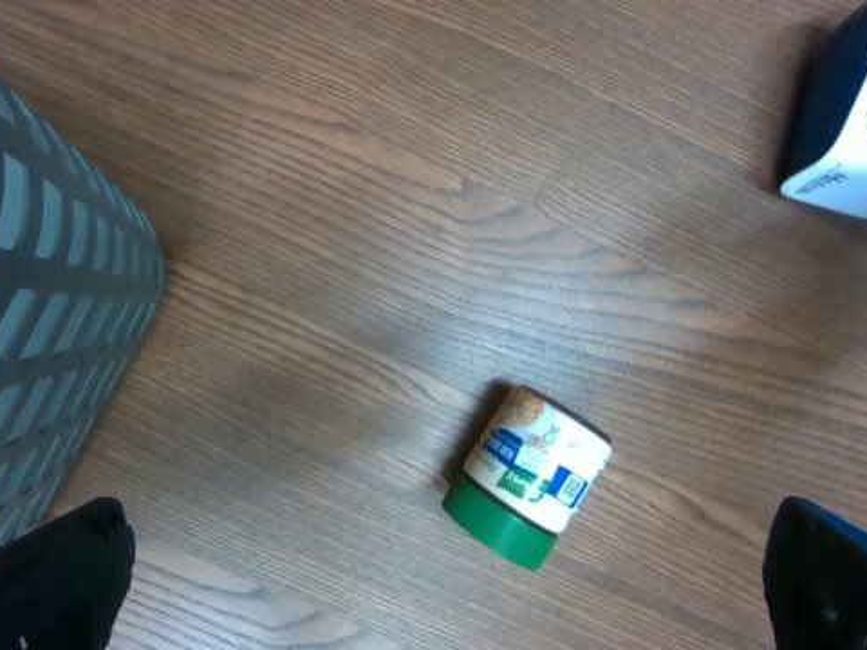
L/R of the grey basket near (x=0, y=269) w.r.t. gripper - left
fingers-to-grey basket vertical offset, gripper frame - up: 18 millimeters
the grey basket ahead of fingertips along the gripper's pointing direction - 73 millimeters
